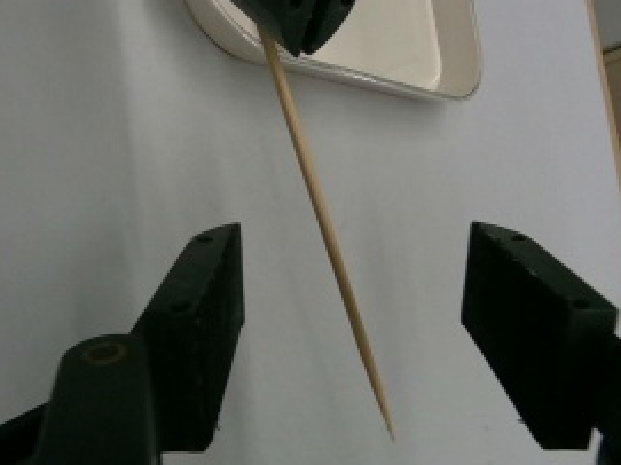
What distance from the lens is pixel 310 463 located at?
0.15 meters

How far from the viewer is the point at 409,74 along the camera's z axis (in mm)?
218

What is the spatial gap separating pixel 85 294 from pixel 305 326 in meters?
0.07

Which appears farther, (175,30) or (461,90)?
(461,90)

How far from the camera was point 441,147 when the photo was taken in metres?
0.23

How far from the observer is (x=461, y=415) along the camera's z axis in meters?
0.21

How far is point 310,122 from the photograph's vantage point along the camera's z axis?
0.581ft

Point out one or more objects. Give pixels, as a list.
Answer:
- skewer [326,223]

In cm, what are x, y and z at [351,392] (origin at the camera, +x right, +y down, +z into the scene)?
(1.4, 5.4, 16.9)

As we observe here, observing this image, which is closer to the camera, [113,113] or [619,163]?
[113,113]

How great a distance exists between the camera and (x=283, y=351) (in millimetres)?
153

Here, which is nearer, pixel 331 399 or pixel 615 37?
pixel 331 399

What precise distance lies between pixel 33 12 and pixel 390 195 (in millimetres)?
134

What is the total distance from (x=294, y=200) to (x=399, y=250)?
55 mm

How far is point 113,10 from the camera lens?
13.4cm

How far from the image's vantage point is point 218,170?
0.487 ft

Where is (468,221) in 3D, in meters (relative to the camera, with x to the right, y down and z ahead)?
(0.075, -0.005, 0.235)

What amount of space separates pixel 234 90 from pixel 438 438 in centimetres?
15.1
